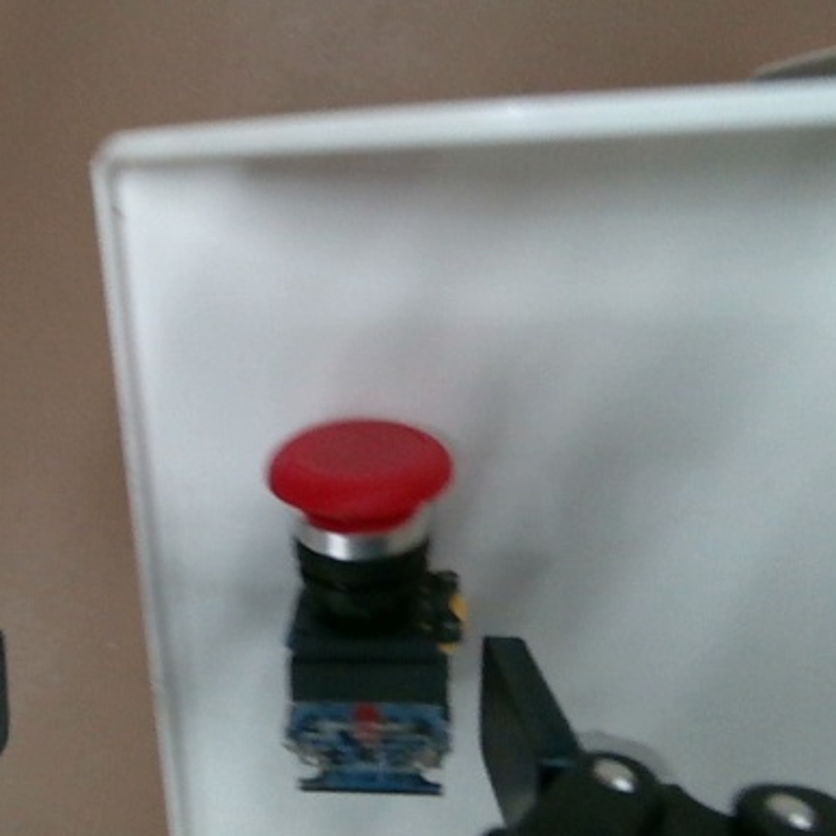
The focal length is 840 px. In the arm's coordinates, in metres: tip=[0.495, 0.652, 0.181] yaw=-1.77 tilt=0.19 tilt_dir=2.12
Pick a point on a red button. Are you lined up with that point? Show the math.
Red button: at (360, 580)
Spot straight below the gripper: (291, 538)
Offset right in the image ≈ 0.019 m
Offset up in the image ≈ 0.005 m, ignoring height (the point only appears below the landing spot because of the viewpoint)
Image right, in the arm's axes = (cos(yaw), sin(yaw)) = (cos(-1.77), sin(-1.77)) = (-0.198, -0.980)
Image up, in the arm's axes = (-sin(yaw), cos(yaw)) = (0.980, -0.198)
Move = offset right · image right + offset up · image up = 0.019 · (-0.198, -0.980) + 0.005 · (0.980, -0.198) = (0.001, -0.020) m
Goal = tip + move = (0.495, 0.652) + (0.001, -0.020) = (0.496, 0.632) m
Distance to move = √(0.001² + (-0.020)²) = 0.02002 m
Lined up (within 0.02 m)? 0.02002 ≥ 0.02, so no
